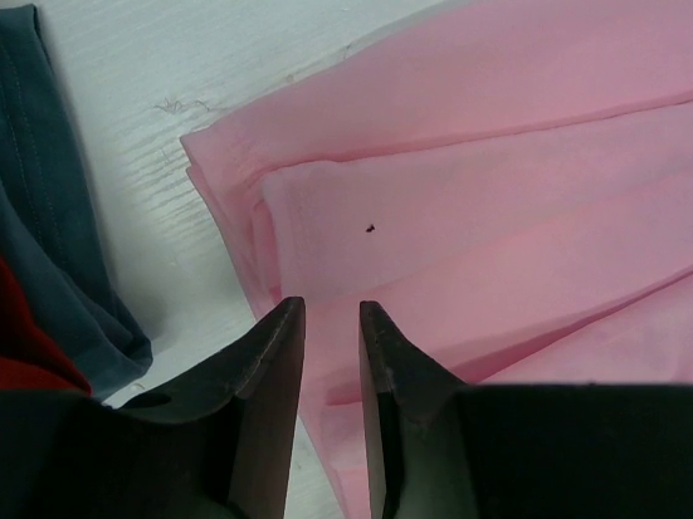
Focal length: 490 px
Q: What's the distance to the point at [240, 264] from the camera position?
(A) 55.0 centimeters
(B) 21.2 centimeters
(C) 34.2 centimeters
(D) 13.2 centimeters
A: (B) 21.2 centimeters
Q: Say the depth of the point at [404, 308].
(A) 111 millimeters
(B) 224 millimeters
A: (B) 224 millimeters
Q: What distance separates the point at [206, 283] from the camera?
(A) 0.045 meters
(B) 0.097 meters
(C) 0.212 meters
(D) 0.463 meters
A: (C) 0.212 meters
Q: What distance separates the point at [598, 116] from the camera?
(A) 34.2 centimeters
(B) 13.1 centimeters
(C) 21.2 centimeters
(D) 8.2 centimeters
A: (C) 21.2 centimeters
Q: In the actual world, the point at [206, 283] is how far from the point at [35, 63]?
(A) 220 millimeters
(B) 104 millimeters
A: (B) 104 millimeters
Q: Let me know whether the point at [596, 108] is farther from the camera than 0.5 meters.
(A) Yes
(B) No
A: (B) No
